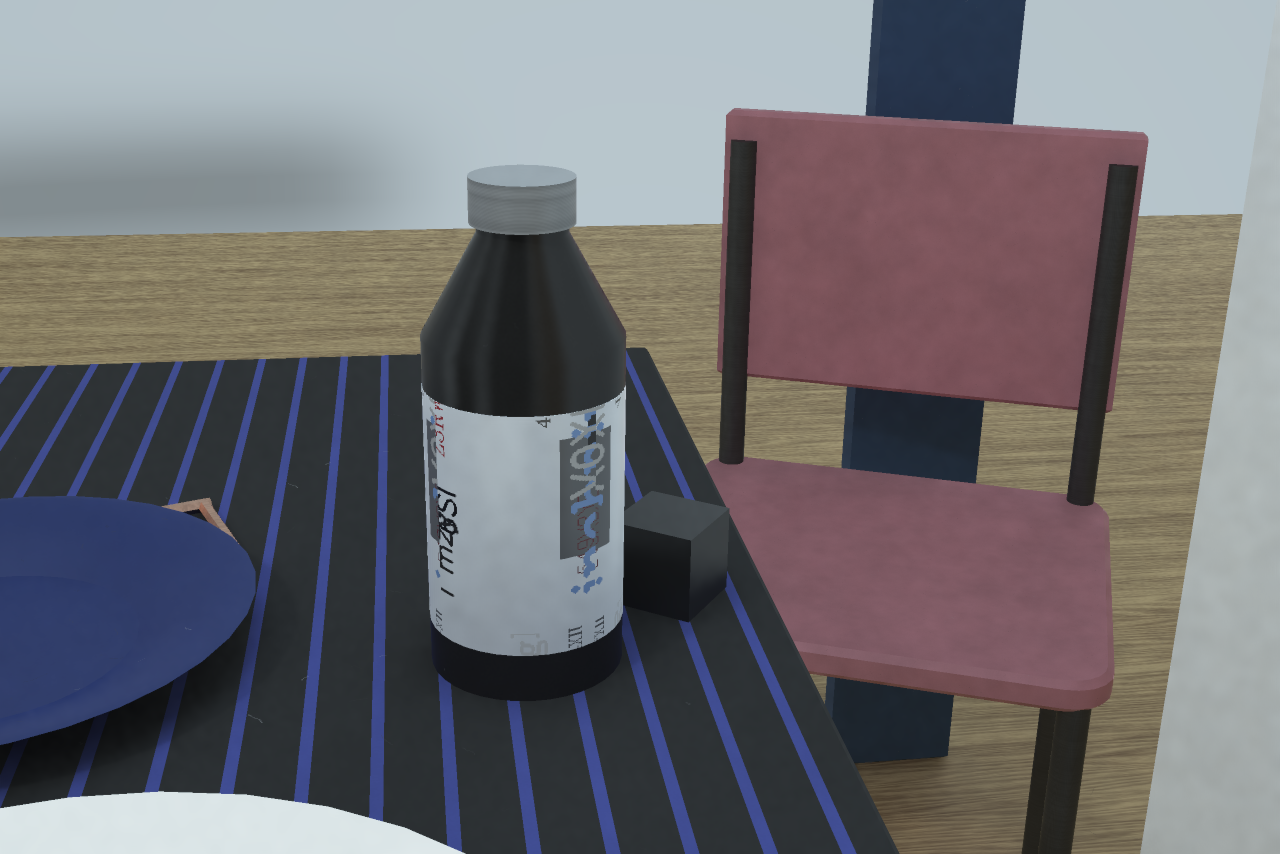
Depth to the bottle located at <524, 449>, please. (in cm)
41.3 cm

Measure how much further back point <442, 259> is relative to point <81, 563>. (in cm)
381.8 cm

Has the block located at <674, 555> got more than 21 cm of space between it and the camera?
yes

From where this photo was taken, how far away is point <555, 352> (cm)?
40.7 cm

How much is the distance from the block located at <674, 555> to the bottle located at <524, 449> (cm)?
8.8 cm

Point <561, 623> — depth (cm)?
43.5 cm

